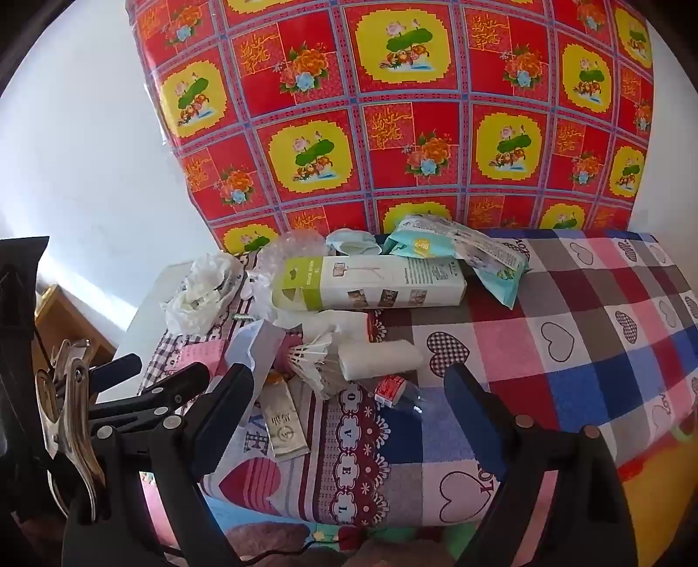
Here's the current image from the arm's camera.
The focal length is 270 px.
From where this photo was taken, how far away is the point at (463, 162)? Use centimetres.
33.5
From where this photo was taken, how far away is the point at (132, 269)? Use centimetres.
51.6
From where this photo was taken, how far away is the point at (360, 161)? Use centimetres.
35.1
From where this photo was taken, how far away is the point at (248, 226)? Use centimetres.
44.3
